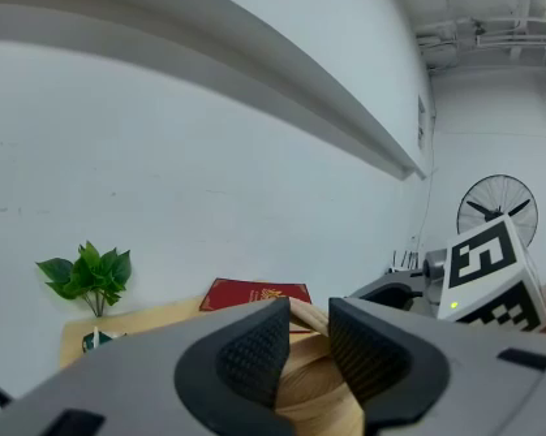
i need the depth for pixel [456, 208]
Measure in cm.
176.5 cm
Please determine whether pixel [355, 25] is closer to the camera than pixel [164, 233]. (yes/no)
no
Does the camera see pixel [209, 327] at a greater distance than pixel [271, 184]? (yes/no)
no
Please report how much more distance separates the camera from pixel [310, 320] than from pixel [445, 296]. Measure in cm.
11.6 cm
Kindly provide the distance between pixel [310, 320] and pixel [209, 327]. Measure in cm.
16.9 cm
